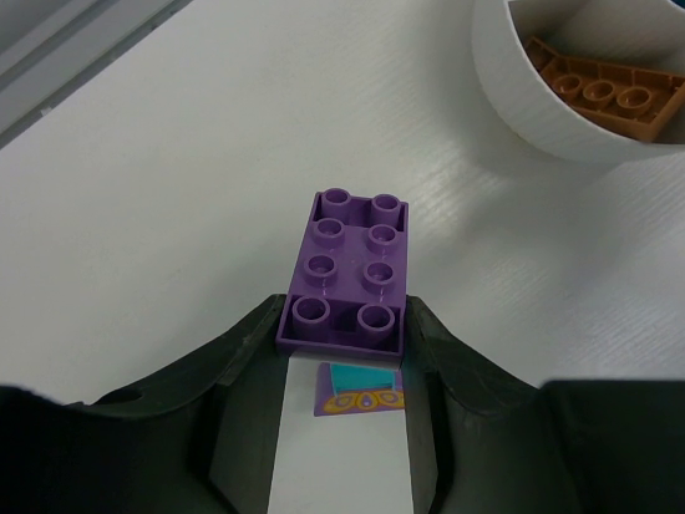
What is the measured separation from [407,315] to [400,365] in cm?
1.3

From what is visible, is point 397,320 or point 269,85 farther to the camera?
point 269,85

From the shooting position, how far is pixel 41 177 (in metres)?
0.309

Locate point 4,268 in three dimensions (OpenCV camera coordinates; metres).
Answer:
(-0.218, 0.007, 0.314)

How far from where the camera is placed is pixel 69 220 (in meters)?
0.310

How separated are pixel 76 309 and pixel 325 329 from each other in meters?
0.255

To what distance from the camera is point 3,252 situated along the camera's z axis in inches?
12.34

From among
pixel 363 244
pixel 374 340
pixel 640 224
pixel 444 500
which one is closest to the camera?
pixel 444 500

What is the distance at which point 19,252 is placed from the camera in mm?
313

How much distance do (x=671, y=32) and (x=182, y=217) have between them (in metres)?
0.272

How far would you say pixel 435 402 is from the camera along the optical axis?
0.072 metres

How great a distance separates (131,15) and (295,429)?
29.1 centimetres

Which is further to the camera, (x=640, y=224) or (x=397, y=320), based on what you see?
(x=640, y=224)

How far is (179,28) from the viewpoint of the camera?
298 mm

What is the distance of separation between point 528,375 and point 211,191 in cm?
23.1

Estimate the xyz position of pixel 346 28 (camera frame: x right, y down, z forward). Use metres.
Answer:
(0.002, -0.142, 0.293)

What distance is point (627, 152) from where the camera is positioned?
0.212 metres

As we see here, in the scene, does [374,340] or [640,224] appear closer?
[374,340]

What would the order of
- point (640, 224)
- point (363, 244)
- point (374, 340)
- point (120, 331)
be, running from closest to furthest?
point (374, 340), point (363, 244), point (640, 224), point (120, 331)

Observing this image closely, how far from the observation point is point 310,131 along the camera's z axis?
29.8 centimetres

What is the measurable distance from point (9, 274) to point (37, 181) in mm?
63

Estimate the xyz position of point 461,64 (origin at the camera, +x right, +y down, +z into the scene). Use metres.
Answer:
(0.073, -0.119, 0.290)

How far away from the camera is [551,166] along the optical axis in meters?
0.291
